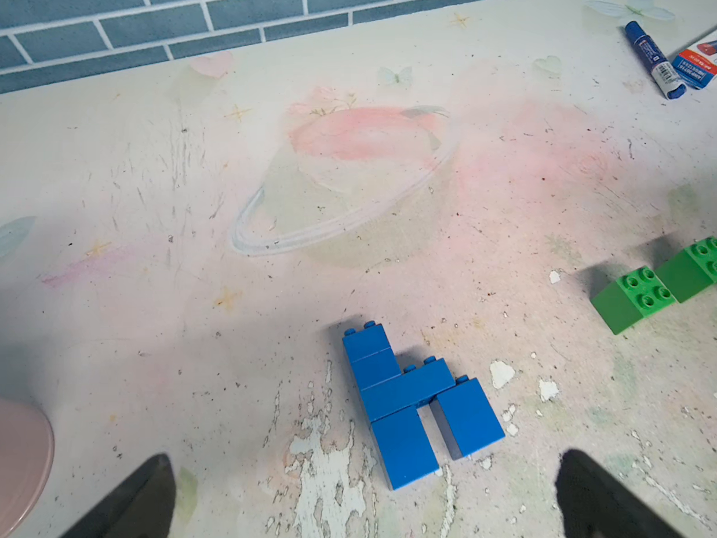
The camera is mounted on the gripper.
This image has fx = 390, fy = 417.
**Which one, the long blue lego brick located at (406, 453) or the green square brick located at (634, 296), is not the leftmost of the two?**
The green square brick.

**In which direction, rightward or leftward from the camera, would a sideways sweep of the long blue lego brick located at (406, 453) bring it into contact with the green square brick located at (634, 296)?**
Rightward.

